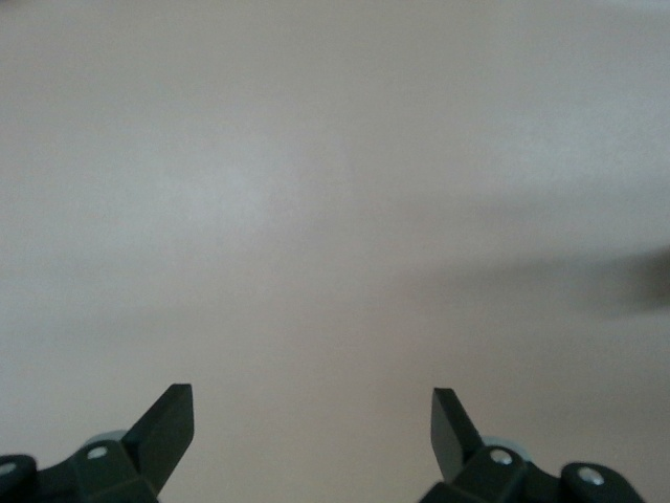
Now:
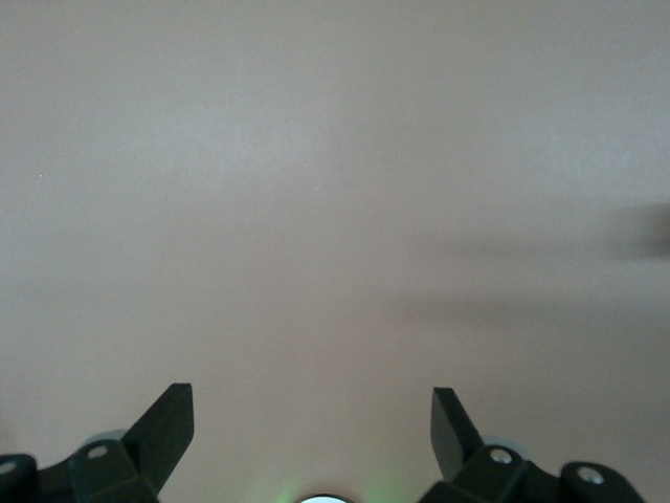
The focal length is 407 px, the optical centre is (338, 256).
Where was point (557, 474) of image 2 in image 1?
on the gripper
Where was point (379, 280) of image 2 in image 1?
[344, 377]
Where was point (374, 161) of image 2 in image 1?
[316, 254]
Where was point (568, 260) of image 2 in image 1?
[548, 328]
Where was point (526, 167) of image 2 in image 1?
[482, 236]
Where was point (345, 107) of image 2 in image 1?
[276, 201]
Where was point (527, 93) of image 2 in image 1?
[469, 158]
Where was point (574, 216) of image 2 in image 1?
[545, 280]
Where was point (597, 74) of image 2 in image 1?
[542, 127]
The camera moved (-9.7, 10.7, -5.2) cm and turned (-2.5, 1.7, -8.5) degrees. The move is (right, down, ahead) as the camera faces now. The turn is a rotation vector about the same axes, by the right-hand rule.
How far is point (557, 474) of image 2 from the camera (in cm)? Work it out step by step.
Same point in image 1: it moves with the camera, so can't triangulate
Depth by eye ≈ 63.2 cm
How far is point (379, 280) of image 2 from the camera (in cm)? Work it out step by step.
Same point in image 1: (344, 377)
Lens distortion: small
Without the rotation = (344, 377) rotated by (2.5, -1.7, 8.5) degrees = (316, 357)
Shift in y = 357 - 280 = 77 px
Pixels from centre = 357 - 256 = 101 px
Depth = (focal length * move down - pixels from centre * move ahead) / shift = (407 * 10.7 - 101 * (-5.2)) / 77 = (4354.9 - (-525.2)) / 77 = 4880.1 / 77 = 63.4 cm
